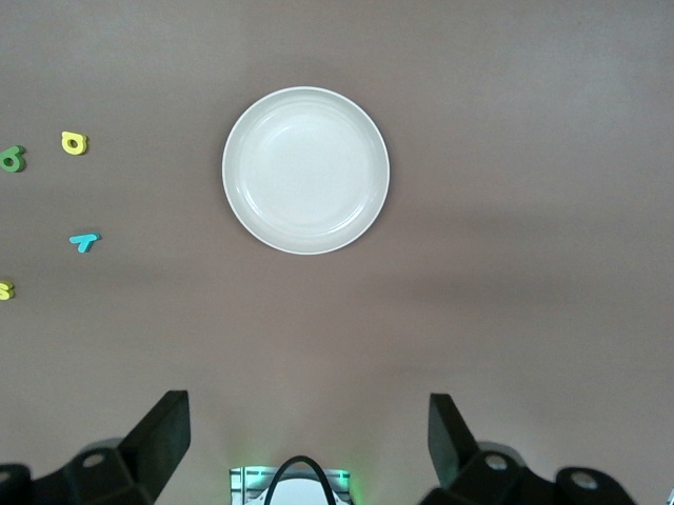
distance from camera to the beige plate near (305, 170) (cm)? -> Approx. 50.0 cm.
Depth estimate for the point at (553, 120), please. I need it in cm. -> Approx. 49.5 cm.
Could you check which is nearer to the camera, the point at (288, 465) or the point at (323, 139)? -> The point at (323, 139).
